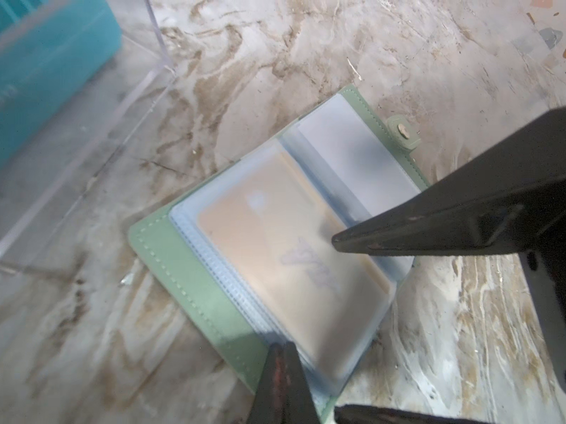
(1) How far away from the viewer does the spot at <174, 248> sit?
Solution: 9.1 centimetres.
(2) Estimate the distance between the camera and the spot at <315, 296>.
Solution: 10.5 centimetres.
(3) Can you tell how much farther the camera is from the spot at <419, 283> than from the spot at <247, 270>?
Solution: 4.5 centimetres.
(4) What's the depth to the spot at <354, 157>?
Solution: 14.3 centimetres.
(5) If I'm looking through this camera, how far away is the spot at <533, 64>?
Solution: 35.5 centimetres.
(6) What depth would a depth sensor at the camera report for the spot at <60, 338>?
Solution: 7.5 centimetres.
